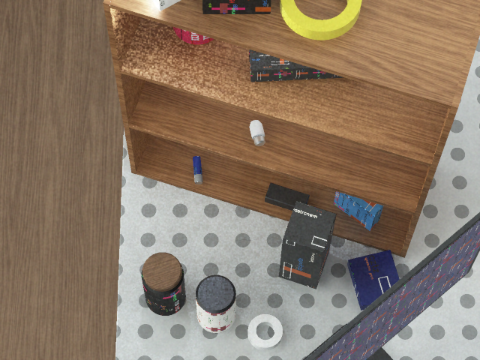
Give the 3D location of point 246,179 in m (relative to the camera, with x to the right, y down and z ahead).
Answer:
(0.011, -0.001, 2.439)

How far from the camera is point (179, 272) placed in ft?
7.32

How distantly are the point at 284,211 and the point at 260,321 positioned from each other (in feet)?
0.68

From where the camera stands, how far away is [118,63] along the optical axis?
80.99 inches

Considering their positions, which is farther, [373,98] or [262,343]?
[262,343]

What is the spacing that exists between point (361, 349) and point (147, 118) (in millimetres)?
532

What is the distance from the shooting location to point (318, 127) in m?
2.04

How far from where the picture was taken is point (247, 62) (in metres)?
2.08

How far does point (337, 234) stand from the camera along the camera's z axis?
240.1cm

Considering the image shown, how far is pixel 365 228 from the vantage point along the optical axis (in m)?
2.40

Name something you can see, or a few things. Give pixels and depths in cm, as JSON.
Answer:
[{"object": "block", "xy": [284, 196], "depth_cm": 240.2}]

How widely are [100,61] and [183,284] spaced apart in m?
1.44

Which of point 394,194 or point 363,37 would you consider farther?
point 394,194

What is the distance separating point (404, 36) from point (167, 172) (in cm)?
68.9

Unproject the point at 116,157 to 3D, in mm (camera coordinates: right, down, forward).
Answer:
(-314, -56, 3493)

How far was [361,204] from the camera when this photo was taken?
7.691 ft

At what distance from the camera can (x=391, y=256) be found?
7.767ft
